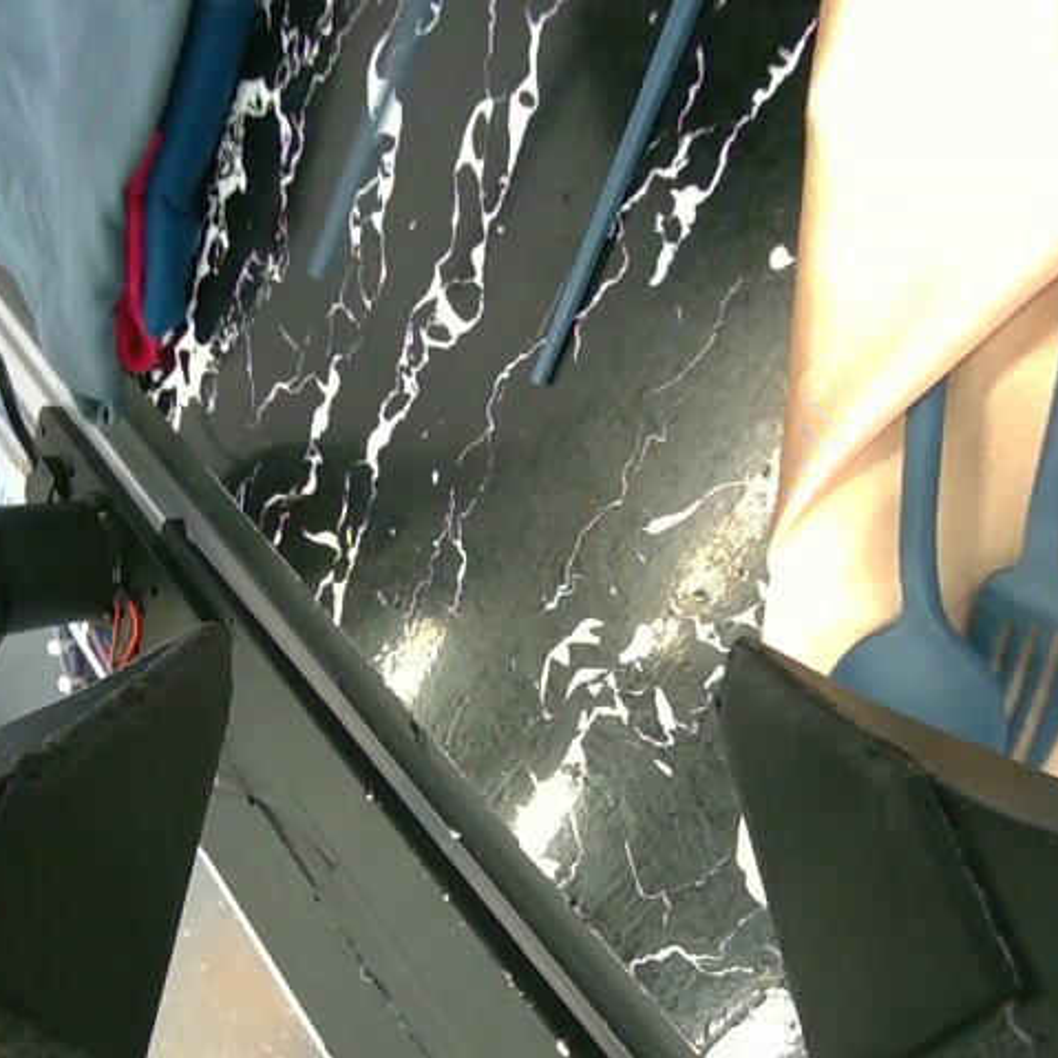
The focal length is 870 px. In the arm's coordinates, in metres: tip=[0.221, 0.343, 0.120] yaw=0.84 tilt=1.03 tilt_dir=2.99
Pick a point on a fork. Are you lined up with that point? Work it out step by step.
Fork: at (1037, 619)
Spot straight below the gripper: (744, 588)
Error right in the image ≈ 0.068 m
Error up in the image ≈ 0.001 m
Image right, in the arm's axes = (cos(yaw), sin(yaw)) = (cos(0.84), sin(0.84)) = (0.667, 0.745)
Image up, in the arm's axes = (-sin(yaw), cos(yaw)) = (-0.745, 0.667)
Move = error right * image right + error up * image up = 0.068 * (0.667, 0.745) + 0.001 * (-0.745, 0.667) = (0.045, 0.051) m
Target = tip + move = (0.221, 0.343) + (0.045, 0.051) = (0.266, 0.394) m
Distance to move = sqrt(0.045^2 + 0.051^2) = 0.068 m
Lined up (within 0.02 m)? 0.068 >= 0.02, so no
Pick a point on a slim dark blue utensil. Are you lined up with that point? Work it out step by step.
Slim dark blue utensil: at (670, 38)
Spot straight below the gripper: (744, 588)
Error right in the image ≈ -0.019 m
Error up in the image ≈ 0.144 m
Image right, in the arm's axes = (cos(yaw), sin(yaw)) = (cos(0.84), sin(0.84)) = (0.667, 0.745)
Image up, in the arm's axes = (-sin(yaw), cos(yaw)) = (-0.745, 0.667)
Move = error right * image right + error up * image up = -0.019 * (0.667, 0.745) + 0.144 * (-0.745, 0.667) = (-0.120, 0.082) m
Target = tip + move = (0.221, 0.343) + (-0.120, 0.082) = (0.101, 0.425) m
Distance to move = sqrt((-0.120)^2 + 0.082^2) = 0.145 m
Lined up (within 0.02 m)? 0.145 >= 0.02, so no
